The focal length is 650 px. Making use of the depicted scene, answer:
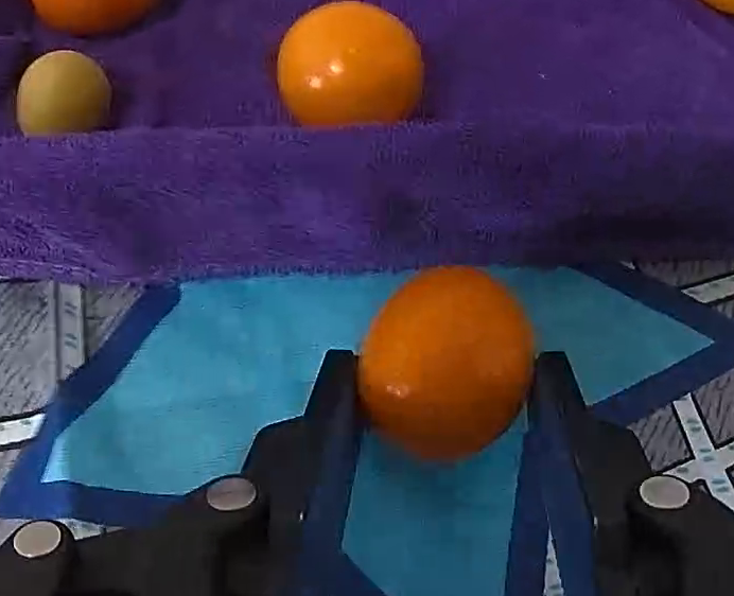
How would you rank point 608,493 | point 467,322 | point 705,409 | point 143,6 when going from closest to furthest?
1. point 608,493
2. point 467,322
3. point 705,409
4. point 143,6

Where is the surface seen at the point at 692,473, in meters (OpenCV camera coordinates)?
(0.068, 0.040, 0.124)

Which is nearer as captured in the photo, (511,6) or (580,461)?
(580,461)

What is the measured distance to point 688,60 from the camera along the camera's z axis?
172 mm

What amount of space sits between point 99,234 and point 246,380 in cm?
4.2

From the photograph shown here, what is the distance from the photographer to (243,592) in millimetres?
71

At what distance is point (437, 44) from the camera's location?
172 mm

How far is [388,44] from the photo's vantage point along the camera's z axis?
0.448 feet

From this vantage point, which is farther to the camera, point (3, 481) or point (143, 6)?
point (143, 6)

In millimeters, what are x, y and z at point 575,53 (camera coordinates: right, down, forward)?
(60, -70, 173)

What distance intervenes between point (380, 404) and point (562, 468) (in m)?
0.033

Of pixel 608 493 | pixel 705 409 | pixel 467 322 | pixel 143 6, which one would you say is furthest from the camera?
pixel 143 6

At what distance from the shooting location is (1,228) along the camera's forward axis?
121 millimetres

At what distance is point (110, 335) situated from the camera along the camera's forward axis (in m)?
0.133

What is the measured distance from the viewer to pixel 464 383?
0.351 feet

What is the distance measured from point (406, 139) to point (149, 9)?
0.103m

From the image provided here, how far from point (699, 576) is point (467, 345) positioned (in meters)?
0.056

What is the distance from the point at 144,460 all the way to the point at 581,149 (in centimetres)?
10.4

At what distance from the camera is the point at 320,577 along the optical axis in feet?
0.264

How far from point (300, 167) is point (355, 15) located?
0.151 feet

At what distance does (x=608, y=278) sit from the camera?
145 millimetres

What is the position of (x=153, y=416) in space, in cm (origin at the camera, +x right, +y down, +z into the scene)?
(-4.3, 2.5, 12.6)

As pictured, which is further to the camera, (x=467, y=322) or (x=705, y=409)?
(x=705, y=409)
